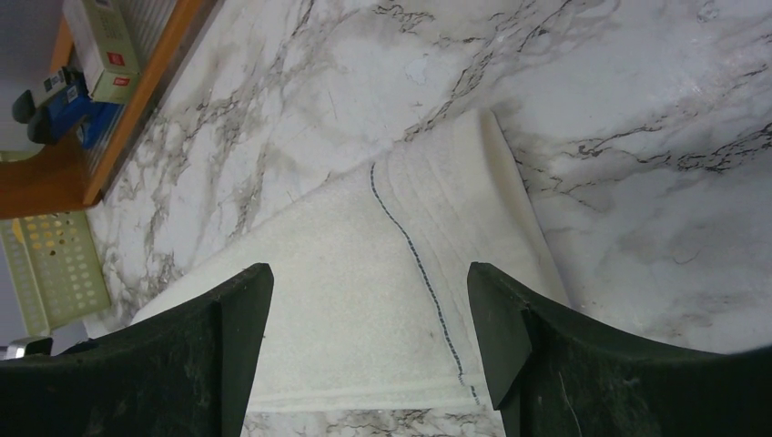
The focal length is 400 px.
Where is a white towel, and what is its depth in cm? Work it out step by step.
Pixel: (368, 249)
Opposite edges: (302, 198), (417, 407)
Size in the image = √((417 - 302)² + (407 - 198)²) = 239 px
Physical size ≈ 16.2 cm
Depth = focal length × physical size / size in the image = 400 × 16.2 / 239 = 27.1 cm
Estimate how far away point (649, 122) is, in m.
0.15
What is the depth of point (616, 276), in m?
0.17
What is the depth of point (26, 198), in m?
0.51
